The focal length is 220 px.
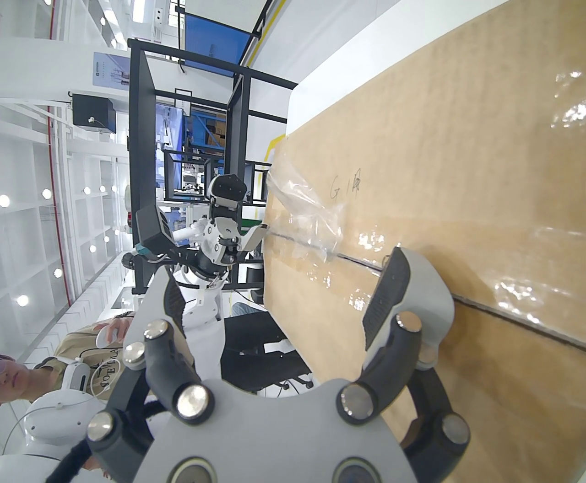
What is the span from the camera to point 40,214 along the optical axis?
11.332ft

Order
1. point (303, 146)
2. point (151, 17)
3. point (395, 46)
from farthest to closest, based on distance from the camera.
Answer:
point (151, 17), point (395, 46), point (303, 146)

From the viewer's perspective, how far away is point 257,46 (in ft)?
9.785

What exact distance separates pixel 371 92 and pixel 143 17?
5.814m

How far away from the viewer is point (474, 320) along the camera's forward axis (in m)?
0.086

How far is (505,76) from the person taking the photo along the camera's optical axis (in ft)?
0.239

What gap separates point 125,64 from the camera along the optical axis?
8.160ft

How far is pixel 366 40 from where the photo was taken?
0.357m

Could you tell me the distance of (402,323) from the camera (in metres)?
0.074

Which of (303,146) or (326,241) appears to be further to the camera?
(303,146)

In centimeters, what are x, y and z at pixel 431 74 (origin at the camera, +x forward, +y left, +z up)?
(10.1, -7.1, 8.5)

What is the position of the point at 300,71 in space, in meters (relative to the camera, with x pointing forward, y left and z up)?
(1.938, -0.121, 1.611)

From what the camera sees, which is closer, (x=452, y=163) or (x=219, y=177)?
(x=452, y=163)

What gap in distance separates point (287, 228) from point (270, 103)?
2.947 meters

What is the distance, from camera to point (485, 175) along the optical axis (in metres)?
0.083

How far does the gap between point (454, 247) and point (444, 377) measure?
0.058 meters

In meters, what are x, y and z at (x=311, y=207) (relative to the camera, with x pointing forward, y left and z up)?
(0.208, -0.023, 0.035)

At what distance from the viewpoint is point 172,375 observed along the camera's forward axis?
6.6 centimetres

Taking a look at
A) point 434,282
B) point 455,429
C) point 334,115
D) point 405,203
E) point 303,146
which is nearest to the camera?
point 455,429

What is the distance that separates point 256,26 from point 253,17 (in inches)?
5.11

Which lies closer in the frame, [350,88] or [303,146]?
[303,146]

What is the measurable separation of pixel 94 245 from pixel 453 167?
598.5 cm

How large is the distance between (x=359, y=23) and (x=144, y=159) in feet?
4.993
